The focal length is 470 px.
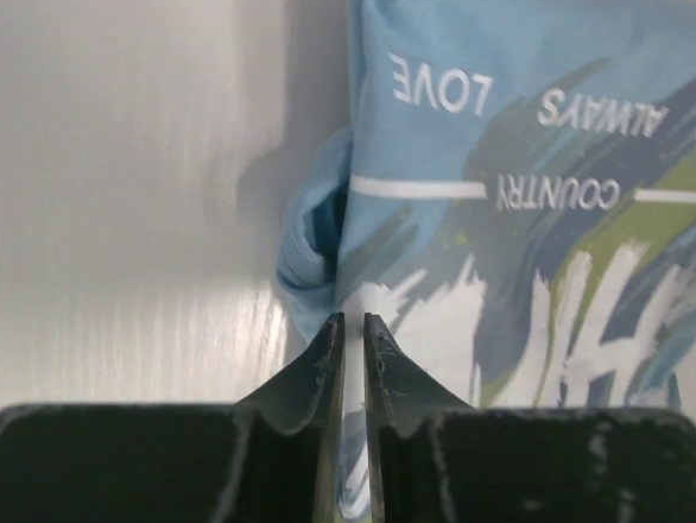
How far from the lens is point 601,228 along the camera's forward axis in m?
0.199

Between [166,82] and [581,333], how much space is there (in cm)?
20.6

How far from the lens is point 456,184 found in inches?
5.92

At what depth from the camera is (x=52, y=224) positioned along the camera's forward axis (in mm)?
123

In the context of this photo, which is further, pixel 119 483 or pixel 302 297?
pixel 302 297

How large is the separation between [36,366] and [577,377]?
23.0cm

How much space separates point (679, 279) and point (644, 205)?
6.6cm

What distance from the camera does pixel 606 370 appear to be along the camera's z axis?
0.780 ft

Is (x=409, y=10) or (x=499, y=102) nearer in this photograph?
(x=409, y=10)

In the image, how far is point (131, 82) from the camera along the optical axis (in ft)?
0.395

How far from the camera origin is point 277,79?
0.136 meters

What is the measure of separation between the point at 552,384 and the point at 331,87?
173mm

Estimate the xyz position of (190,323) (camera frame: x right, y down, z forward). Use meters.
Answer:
(-0.052, 0.020, 0.149)

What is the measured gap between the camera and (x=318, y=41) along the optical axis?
137 mm

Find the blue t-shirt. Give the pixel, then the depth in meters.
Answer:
[545,157], 0.169 meters

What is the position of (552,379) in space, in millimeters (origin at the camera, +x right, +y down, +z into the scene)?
(99, 57, 219)

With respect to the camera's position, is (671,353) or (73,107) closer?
(73,107)

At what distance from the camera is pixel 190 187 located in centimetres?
13.5
